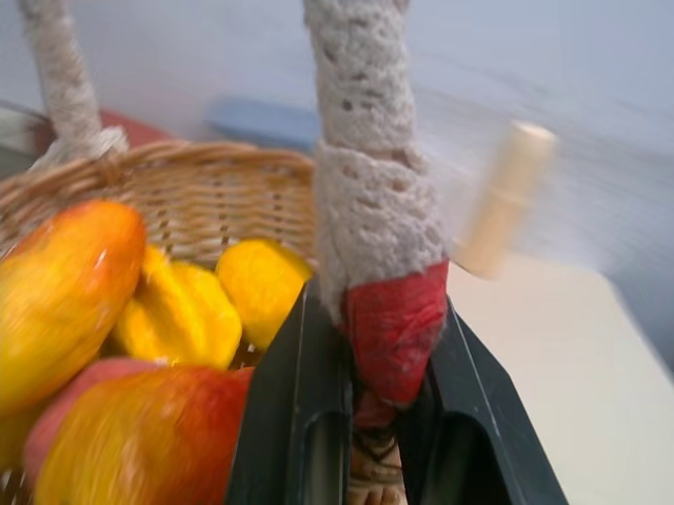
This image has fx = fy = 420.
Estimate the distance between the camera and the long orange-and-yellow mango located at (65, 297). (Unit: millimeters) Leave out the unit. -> 156
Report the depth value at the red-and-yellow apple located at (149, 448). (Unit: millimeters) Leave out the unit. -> 110
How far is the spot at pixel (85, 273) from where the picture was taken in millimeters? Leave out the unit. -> 165
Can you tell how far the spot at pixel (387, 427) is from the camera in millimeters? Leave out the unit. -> 69
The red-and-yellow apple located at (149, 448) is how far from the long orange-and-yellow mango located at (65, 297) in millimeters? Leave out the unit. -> 78
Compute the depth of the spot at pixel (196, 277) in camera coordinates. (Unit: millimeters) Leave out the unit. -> 216
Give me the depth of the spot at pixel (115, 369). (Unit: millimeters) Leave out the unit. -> 156
